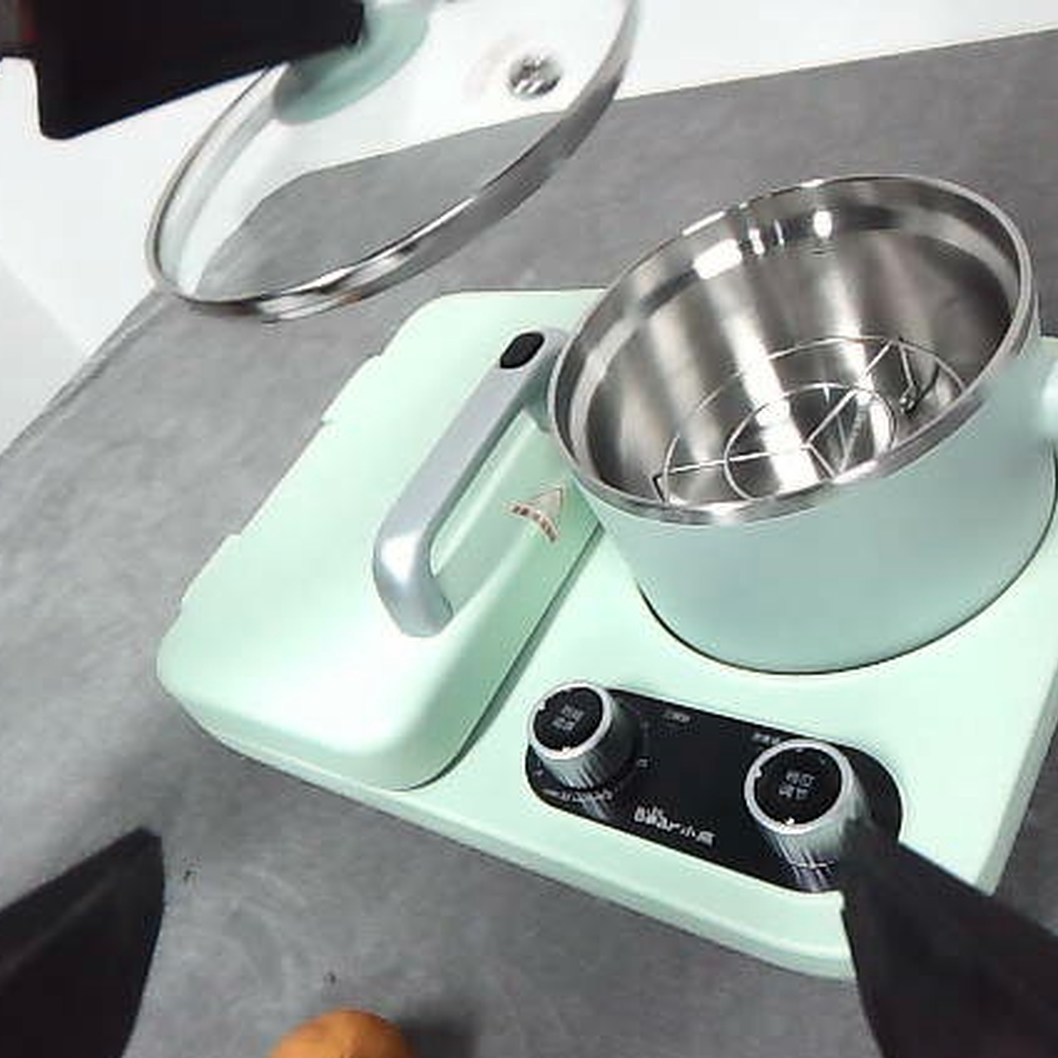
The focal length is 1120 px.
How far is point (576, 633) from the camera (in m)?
0.440
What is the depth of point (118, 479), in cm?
81.6
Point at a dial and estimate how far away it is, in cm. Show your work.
Location: (583, 733)
Edges: (546, 698), (620, 772)
Span in the image = sqrt((620 - 546)^2 + (772 - 698)^2) = 105 px
Physical span ≈ 3.6 cm
Depth = focal length * physical span / span in the image = 1120 * 3.6 / 105 = 38.4 cm
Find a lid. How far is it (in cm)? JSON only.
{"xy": [235, 225], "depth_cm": 39.6}
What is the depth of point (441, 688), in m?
0.414
